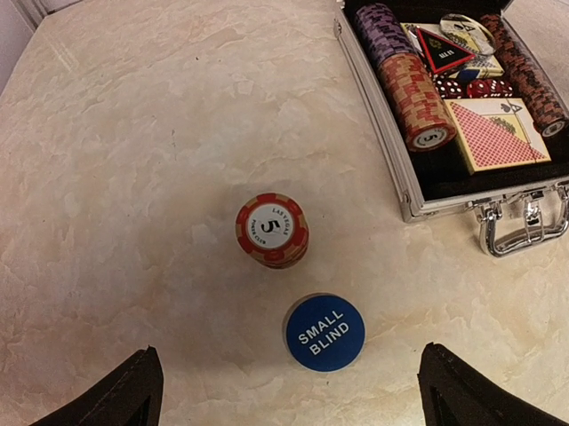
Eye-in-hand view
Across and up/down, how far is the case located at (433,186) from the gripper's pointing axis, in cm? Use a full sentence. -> The in-plane displacement from the gripper axis to the case located at (433,186) amounts to 9.1 centimetres right and 2.3 centimetres up.
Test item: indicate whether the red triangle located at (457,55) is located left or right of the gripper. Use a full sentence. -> In this image, the red triangle located at (457,55) sits on the gripper's right.
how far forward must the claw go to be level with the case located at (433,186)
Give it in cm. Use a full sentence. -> In the pointing direction, the distance still to close between the jaws and the case located at (433,186) is 10.5 centimetres.
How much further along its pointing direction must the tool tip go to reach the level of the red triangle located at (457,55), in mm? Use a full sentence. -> Looking down the gripper's axis, the fingertips are behind the red triangle located at (457,55) by 192 millimetres.
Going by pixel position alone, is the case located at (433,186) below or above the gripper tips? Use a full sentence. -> The case located at (433,186) appears above the gripper tips in the picture.
